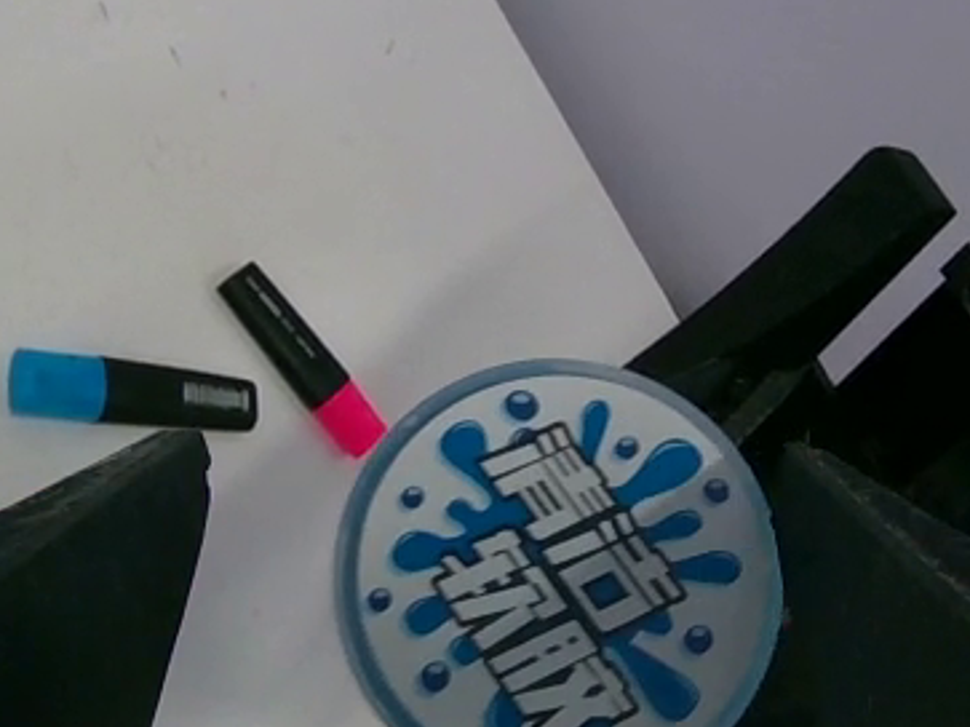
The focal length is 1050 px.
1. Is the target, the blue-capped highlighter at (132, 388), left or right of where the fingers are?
Confirmed: left.
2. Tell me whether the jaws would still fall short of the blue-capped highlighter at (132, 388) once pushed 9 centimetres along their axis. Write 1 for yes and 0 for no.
1
